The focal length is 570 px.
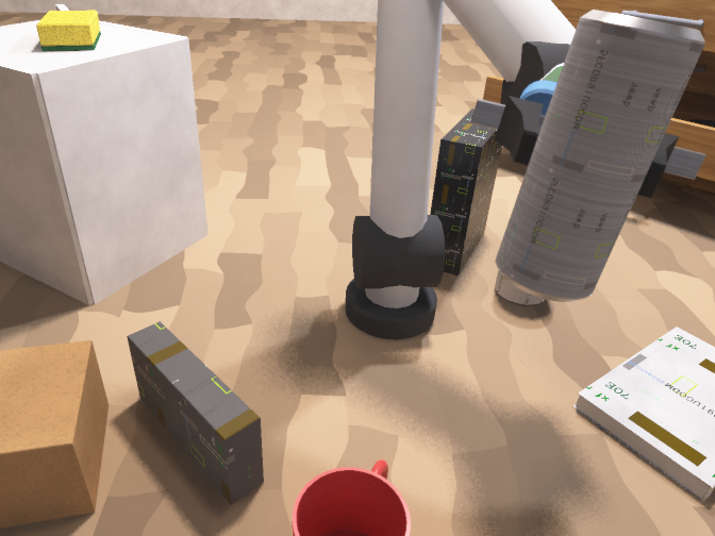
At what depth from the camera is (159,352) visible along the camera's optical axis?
57.1 centimetres

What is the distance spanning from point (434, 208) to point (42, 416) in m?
0.57

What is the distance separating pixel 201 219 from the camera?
0.93 meters

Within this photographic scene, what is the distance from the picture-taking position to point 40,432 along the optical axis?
474mm

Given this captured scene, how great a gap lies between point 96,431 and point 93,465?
3.7 centimetres

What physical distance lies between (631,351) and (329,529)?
1.554 ft

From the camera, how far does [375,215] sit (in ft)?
2.33

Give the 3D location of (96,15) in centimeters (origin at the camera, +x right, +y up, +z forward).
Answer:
(-34.9, 33.8, 74.7)

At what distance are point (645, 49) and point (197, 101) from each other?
1.46m

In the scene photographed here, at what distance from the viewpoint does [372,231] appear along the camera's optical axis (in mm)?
703

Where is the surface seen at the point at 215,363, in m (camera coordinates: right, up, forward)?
(-0.175, -0.117, 0.696)

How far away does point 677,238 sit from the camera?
103.0 centimetres

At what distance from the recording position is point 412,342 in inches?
29.55

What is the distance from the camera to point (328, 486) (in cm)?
47.9

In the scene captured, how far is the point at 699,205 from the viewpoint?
3.766 ft

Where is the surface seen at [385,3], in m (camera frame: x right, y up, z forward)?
(0.030, 0.285, 0.618)
